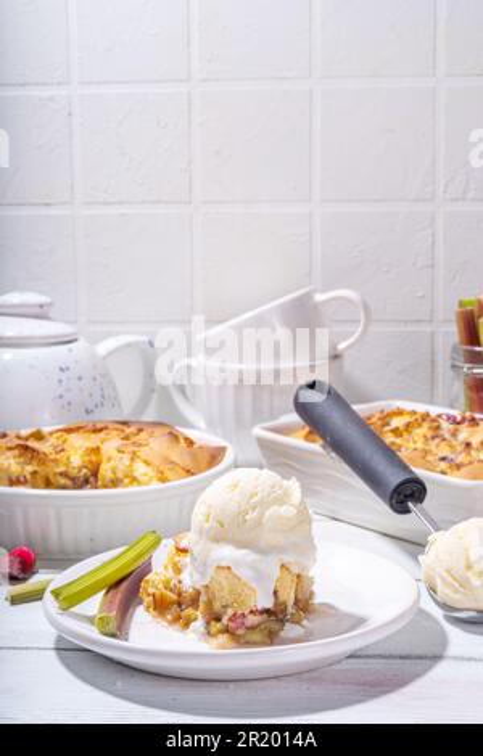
* **the vanilla ice cream scoop @ [251, 530] camera distance:** 86 cm
* **viewer distance to the baked crumble dessert slice @ [224, 600]:** 86 cm
* **est. distance the vanilla ice cream scoop @ [251, 530] to the baked crumble dessert slice @ [224, 600]:** 4 cm
* **the white round plate range from camera:** 80 cm
